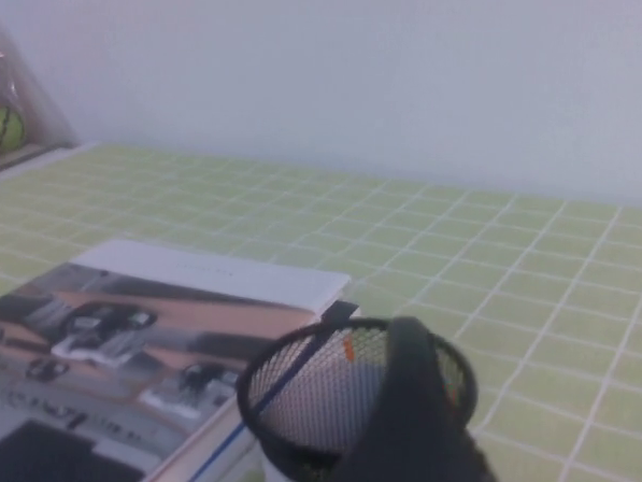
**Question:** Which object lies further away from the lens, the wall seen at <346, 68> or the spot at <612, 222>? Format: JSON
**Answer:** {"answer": "wall seen at <346, 68>"}

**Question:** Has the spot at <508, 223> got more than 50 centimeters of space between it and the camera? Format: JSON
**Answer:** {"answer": true}

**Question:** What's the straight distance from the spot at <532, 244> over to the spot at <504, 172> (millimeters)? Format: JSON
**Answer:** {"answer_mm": 121}

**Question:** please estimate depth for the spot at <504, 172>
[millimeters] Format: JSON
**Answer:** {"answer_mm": 674}

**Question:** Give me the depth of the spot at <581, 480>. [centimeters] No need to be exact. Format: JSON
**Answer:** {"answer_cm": 33}

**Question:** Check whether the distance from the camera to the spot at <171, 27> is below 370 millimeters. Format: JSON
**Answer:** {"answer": false}

